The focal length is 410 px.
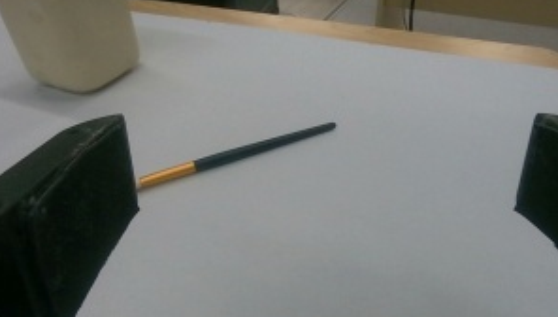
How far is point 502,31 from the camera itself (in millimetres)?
1823

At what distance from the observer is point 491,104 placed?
1.047 feet

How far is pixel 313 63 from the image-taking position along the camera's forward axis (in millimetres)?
399

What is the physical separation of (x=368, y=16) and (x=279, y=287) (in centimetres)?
249.7

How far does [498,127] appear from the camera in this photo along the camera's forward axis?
29.4 cm

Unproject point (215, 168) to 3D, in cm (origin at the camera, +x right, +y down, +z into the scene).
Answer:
(-4.2, 0.7, 27.8)

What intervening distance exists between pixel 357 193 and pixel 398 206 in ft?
0.09

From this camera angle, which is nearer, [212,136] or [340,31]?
[212,136]

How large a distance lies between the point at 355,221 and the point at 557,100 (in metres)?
0.22

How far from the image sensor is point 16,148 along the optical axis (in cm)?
31.1

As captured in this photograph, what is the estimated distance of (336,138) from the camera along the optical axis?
0.973 ft

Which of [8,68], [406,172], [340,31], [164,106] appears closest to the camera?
[406,172]

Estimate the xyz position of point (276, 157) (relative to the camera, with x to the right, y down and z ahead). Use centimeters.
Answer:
(-0.2, -0.1, 28.4)

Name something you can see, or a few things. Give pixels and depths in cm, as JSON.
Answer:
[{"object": "brush", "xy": [238, 153], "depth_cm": 28.4}, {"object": "cup", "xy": [66, 16], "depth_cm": 32.0}]

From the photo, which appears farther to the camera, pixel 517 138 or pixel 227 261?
pixel 517 138

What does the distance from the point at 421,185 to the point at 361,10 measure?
251.3 cm

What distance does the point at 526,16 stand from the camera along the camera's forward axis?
1340 millimetres

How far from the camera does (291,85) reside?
0.36m
